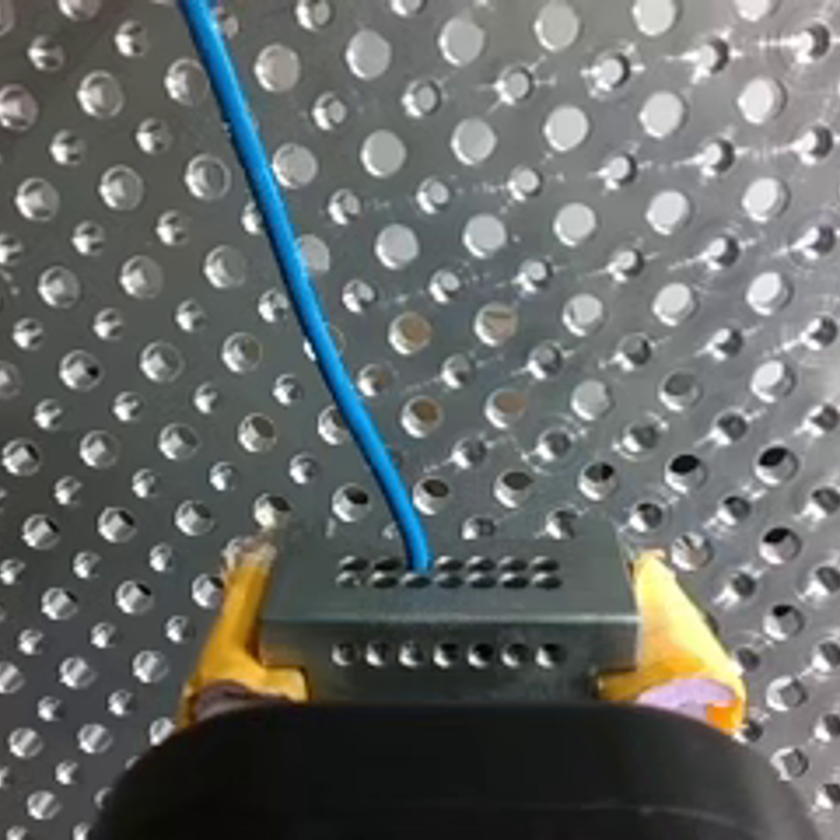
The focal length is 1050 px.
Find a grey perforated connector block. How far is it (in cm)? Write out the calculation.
Position in the image: (505, 624)
Opposite edges: (263, 617), (634, 612)
Size in pixels = √((634 − 263)² + (617 − 612)²) = 371 px
Actual size ≈ 4.0 cm
Distance = focal length × actual size / size in pixels = 1050 × 4.0 / 371 = 11.3 cm
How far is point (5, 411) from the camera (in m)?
0.257
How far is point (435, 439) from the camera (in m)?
0.250
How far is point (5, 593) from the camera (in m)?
0.273
